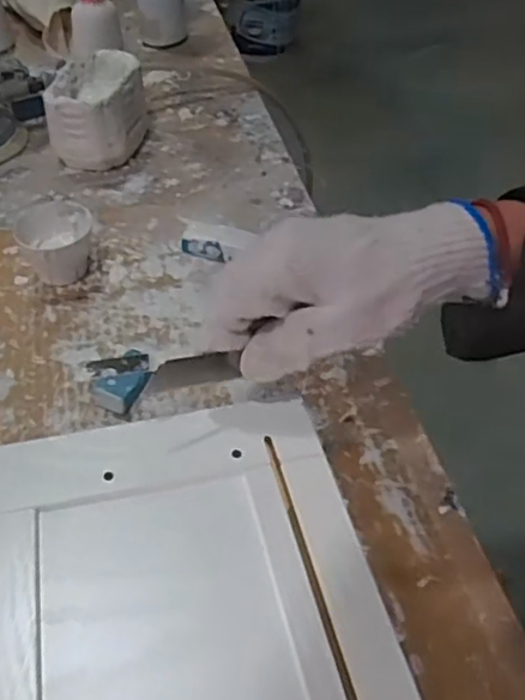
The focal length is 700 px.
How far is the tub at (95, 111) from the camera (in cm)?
72.7
